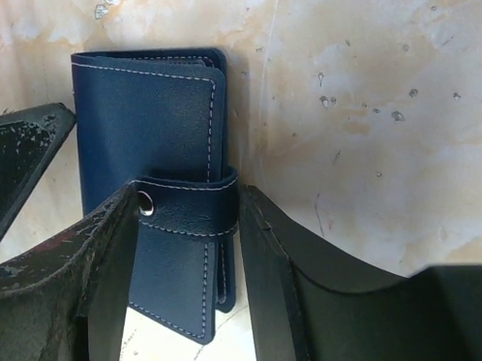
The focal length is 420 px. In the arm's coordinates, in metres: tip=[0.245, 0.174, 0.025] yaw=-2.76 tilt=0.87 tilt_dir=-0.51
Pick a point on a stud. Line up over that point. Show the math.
Stud: pixel (146, 206)
Spot straight below the gripper: (190, 192)
Offset right in the picture ≈ -0.014 m
Offset up in the picture ≈ -0.006 m
Picture right, in the arm's axes = (cos(yaw), sin(yaw)) = (cos(-2.76), sin(-2.76)) = (-0.928, -0.372)
Picture up, in the arm's axes = (-sin(yaw), cos(yaw)) = (0.372, -0.928)
Move = offset right × picture right + offset up × picture up = -0.014 × (-0.928, -0.372) + (-0.006) × (0.372, -0.928) = (0.011, 0.011) m
Target = tip + move = (0.245, 0.174) + (0.011, 0.011) = (0.256, 0.185) m
Length of the move = √(0.011² + 0.011²) = 0.016 m
Lined up already (within 0.02 m)? 0.016 < 0.02, so yes
